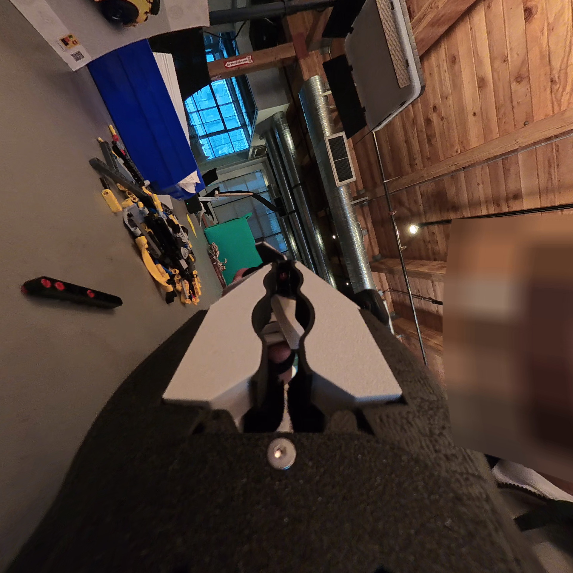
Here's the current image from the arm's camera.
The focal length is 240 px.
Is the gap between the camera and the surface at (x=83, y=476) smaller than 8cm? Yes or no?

Yes

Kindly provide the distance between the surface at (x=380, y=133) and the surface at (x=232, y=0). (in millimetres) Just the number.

3522

